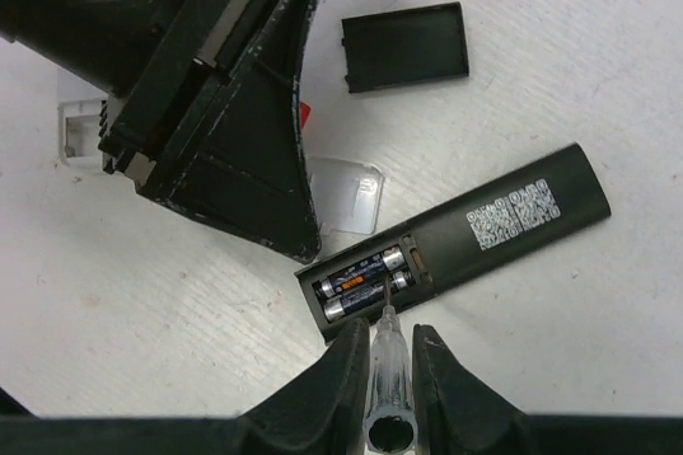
1. need distance the small black squarish cover at column 406, row 48 to the white table at column 658, row 94
0.127 m
2. Report the longest visible dimension of the small black squarish cover at column 406, row 48.
0.061 m
